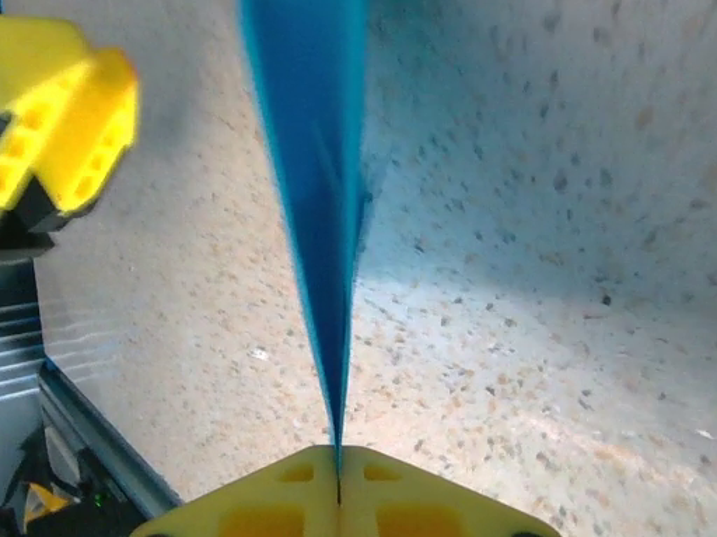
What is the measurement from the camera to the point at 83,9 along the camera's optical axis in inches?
13.93

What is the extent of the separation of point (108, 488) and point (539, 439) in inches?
16.91

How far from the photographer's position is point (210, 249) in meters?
0.258

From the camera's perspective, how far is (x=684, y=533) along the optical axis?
11.4 centimetres

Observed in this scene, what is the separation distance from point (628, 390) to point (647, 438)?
10mm

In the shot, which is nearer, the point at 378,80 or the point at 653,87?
the point at 653,87

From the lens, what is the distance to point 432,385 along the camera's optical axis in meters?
0.161

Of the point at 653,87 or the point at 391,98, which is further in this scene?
the point at 391,98

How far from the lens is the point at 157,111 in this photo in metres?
0.285

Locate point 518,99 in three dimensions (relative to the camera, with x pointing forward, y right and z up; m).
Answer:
(0.128, 0.037, 0.039)

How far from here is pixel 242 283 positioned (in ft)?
0.785

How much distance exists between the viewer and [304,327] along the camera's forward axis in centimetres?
20.8

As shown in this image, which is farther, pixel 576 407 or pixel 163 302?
pixel 163 302

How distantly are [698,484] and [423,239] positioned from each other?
8.4cm

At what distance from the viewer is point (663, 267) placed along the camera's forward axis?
110 millimetres

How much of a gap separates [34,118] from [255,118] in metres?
0.079

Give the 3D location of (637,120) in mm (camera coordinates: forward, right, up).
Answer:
(110, 55, 29)
